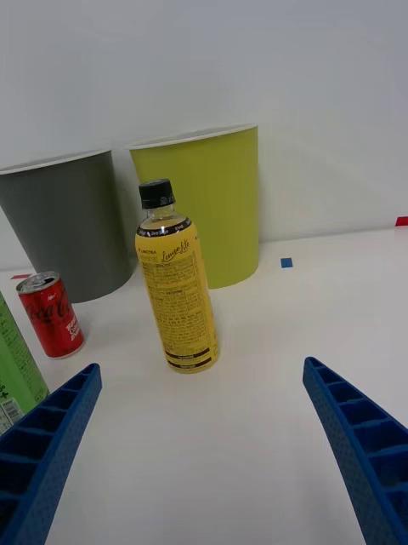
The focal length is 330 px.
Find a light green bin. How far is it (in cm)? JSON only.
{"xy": [209, 204], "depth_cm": 47.2}
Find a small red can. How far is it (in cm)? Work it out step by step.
Position in the image: (49, 312)
Opposite edges: (34, 275), (70, 355)
Span in pixels = √((70 - 34)² + (355 - 275)²) = 88 px
Physical span ≈ 11.4 cm
Distance from the camera = focal length × physical span / span in pixels = 330 × 11.4 / 88 = 42.8 cm
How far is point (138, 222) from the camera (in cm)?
68.0
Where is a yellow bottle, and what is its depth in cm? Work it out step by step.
Position in the image: (177, 285)
Opposite edges: (144, 283), (204, 270)
Span in pixels = √((204 - 144)² + (283 - 270)²) = 61 px
Physical span ≈ 6.2 cm
Distance from the camera = focal length × physical span / span in pixels = 330 × 6.2 / 61 = 33.5 cm
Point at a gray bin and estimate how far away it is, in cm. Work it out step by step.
Position in the image: (73, 222)
Opposite edges: (51, 160), (84, 301)
Span in pixels = √((84 - 51)² + (301 - 160)²) = 145 px
Physical span ≈ 23.5 cm
Distance from the camera = focal length × physical span / span in pixels = 330 × 23.5 / 145 = 53.5 cm
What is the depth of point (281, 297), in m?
0.488
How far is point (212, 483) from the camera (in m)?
0.262
